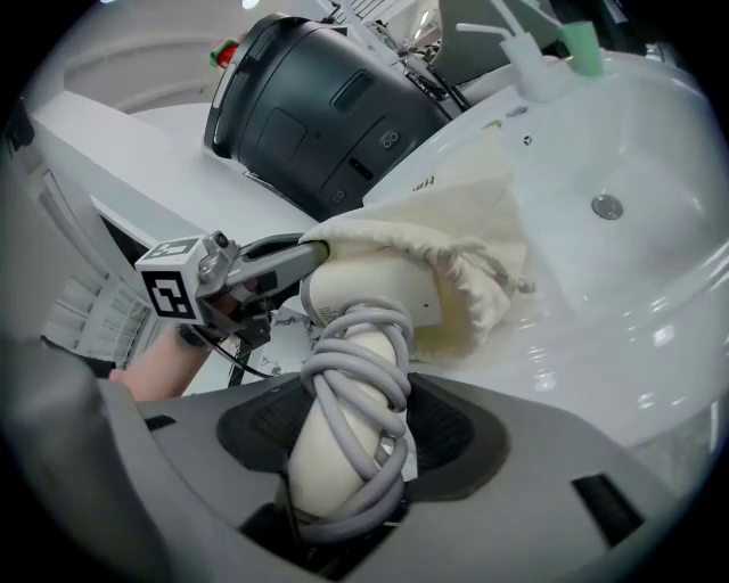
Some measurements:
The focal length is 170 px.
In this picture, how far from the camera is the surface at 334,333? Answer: 99 millimeters
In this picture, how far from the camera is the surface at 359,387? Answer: 75 millimeters
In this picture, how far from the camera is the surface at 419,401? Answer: 74 millimeters
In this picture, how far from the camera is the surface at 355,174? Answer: 471 millimeters
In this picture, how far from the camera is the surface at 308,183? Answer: 505 millimeters
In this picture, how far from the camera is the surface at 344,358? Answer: 79 millimeters
